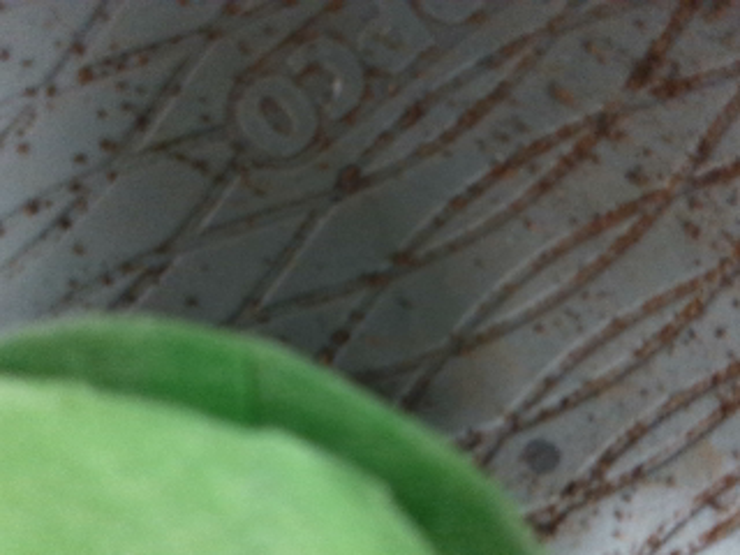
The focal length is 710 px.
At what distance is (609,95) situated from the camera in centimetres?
7.1

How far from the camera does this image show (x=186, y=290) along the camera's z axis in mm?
72

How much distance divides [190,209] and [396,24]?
27 millimetres

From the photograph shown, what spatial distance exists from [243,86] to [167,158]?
10 mm

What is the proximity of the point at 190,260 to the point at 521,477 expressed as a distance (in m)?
0.040

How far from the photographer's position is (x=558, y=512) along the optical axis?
7.3 cm

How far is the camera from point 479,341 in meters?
0.072

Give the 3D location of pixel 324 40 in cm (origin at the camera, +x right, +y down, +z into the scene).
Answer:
(-0.6, -2.3, 7.0)

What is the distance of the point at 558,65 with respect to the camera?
7.1 cm

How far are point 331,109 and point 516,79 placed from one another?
19mm

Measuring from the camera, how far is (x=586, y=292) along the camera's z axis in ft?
0.236

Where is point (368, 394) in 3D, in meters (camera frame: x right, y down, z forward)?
(-0.001, 0.012, 0.073)

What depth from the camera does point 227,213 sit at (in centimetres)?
7.1

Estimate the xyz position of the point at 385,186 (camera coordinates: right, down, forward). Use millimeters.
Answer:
(0, -9, 71)

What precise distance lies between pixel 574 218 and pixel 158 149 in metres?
0.042

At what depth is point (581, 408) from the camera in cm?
7.2

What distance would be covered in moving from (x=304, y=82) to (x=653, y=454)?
0.051 m

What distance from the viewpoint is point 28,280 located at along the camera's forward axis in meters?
0.071
